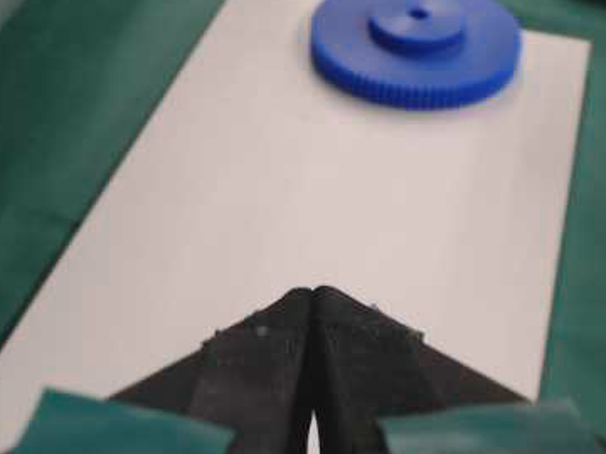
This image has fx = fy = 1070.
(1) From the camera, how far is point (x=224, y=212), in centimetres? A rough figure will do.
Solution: 50 centimetres.
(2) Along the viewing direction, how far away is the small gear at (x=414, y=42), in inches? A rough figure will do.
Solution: 22 inches.
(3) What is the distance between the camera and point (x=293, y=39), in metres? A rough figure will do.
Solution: 0.62 metres.
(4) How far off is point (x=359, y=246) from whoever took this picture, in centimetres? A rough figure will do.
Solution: 48 centimetres.
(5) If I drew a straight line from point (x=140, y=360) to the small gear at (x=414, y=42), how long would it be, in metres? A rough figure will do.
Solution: 0.24 metres.
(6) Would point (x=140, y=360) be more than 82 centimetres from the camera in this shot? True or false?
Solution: False.
